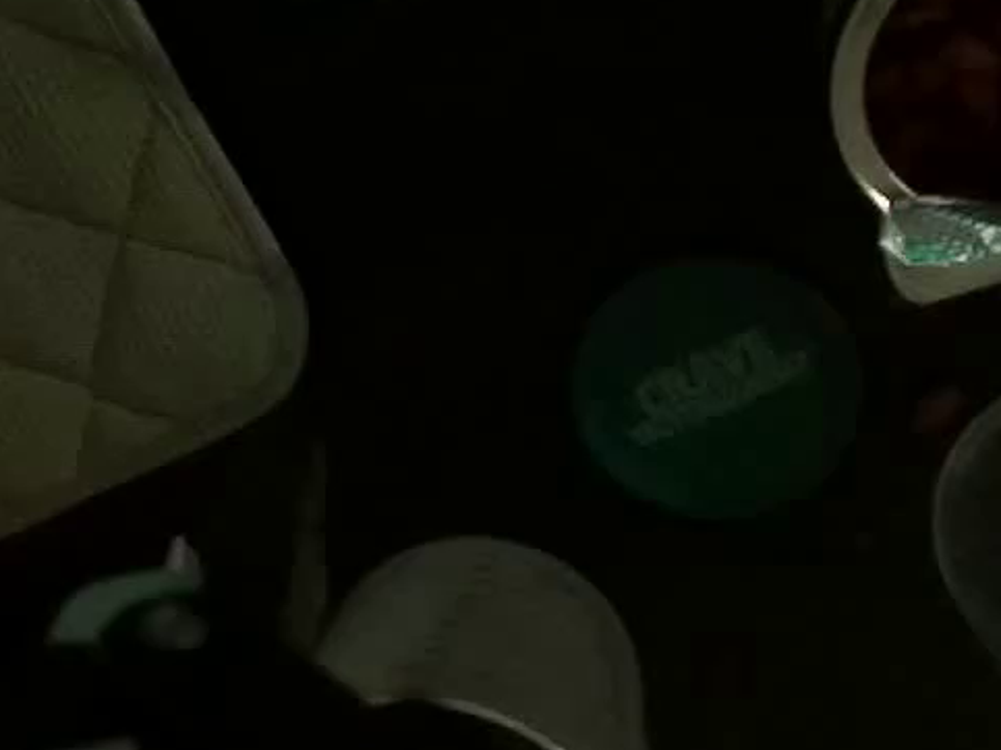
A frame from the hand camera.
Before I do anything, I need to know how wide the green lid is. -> Edge to edge, the green lid spans 8.5 cm.
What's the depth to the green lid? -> The estimated depth of the green lid from the camera is 46.1 cm.
